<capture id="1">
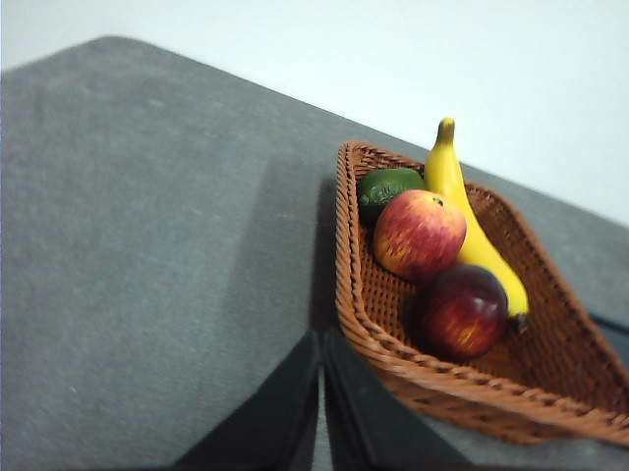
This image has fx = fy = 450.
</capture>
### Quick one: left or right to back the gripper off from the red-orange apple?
left

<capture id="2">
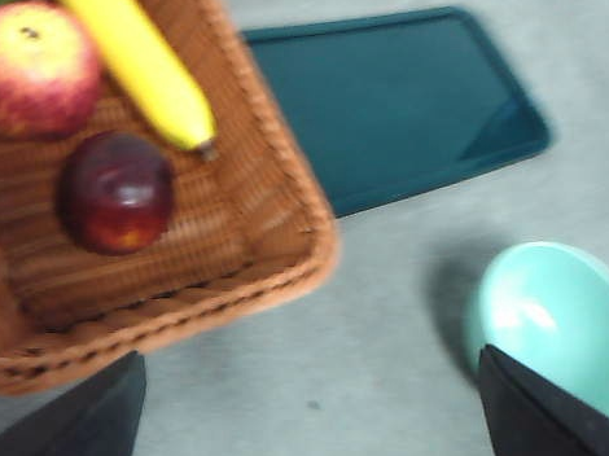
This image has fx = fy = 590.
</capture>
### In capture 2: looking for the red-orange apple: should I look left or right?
left

